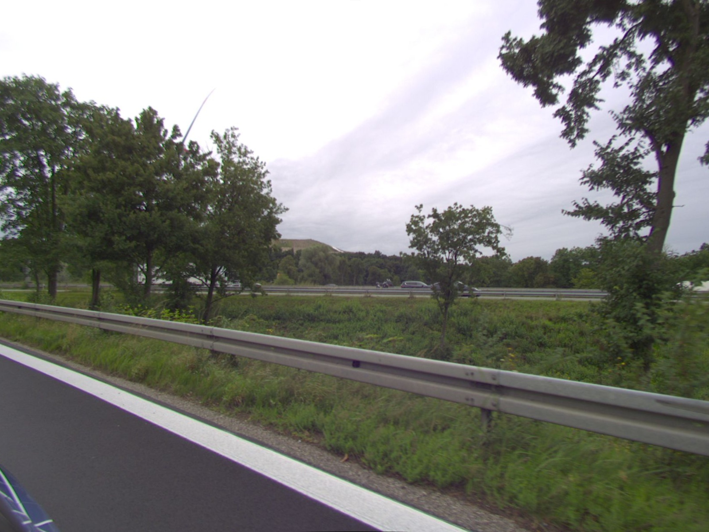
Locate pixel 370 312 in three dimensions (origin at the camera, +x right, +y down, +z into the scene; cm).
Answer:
(130, 377, 3678)

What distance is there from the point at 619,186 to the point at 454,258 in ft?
67.2

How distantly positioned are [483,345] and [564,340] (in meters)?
5.19

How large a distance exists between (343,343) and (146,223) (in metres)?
19.7

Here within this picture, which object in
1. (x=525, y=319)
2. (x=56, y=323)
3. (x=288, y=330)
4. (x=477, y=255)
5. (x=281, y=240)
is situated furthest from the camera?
(x=288, y=330)

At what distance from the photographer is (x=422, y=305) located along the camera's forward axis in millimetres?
35426

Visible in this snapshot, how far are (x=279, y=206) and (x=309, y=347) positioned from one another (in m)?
12.1

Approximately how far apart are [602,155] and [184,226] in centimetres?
1394

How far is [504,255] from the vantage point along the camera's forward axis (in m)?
28.9

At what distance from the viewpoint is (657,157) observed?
874 centimetres

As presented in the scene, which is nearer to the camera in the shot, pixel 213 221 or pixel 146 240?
pixel 146 240

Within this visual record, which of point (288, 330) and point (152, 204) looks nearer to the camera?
point (152, 204)

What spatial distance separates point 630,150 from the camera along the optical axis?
8.65 meters

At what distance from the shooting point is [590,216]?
930 cm

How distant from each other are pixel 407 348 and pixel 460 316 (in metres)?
5.52

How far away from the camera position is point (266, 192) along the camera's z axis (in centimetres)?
2240

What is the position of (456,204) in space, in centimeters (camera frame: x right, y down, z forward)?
(659, -386, 2855)

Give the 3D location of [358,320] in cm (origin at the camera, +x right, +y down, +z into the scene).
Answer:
(35, 424, 3546)

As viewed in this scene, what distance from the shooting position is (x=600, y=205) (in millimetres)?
9206

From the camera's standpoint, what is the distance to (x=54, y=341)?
910 centimetres

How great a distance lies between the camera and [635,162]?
341 inches

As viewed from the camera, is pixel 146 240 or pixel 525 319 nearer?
pixel 146 240

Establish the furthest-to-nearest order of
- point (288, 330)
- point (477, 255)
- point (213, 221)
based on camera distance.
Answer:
point (288, 330) → point (477, 255) → point (213, 221)
